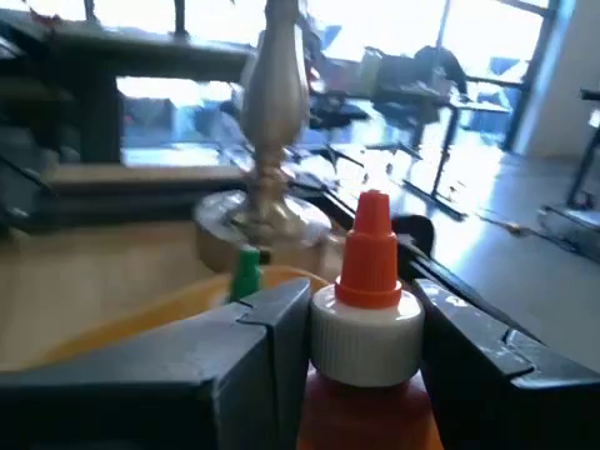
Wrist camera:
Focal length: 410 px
### How much distance lies between pixel column 513, row 224 and pixel column 384, row 250, point to point in inches?
115.1in

### Identify the one closer to the camera: pixel column 525, row 109 or the orange-capped bottle near column 364, row 328.
the orange-capped bottle near column 364, row 328

### Give the depth of pixel column 523, row 136 relative to the camera. [inches]
144.7in

### At what distance from the camera does pixel column 90, row 159 appear in inches?
27.8in

### In terms of depth, which comes first from the camera: pixel column 184, row 256 or pixel column 489, row 414?
pixel column 489, row 414

### Identify the one closer to the camera: pixel column 384, row 250 or pixel column 513, row 224.
pixel column 384, row 250

